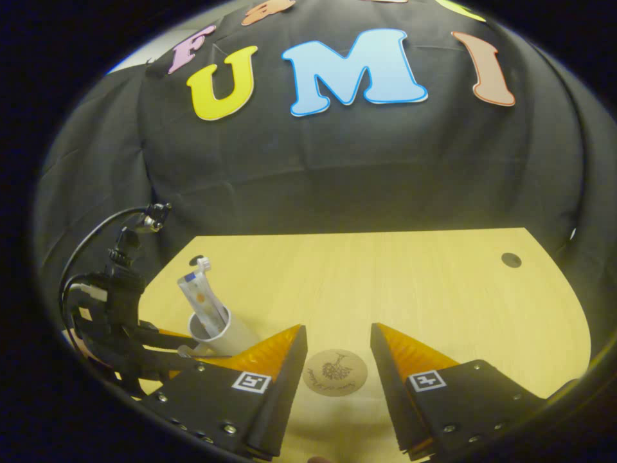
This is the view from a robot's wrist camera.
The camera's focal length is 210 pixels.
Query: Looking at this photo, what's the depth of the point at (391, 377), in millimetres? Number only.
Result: 73
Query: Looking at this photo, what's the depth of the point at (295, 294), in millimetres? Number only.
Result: 387
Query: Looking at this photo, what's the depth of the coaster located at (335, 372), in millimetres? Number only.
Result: 221
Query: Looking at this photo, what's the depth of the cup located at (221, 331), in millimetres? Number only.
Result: 238
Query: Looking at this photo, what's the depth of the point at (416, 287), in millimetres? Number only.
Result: 330
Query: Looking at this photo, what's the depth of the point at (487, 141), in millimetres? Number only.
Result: 326
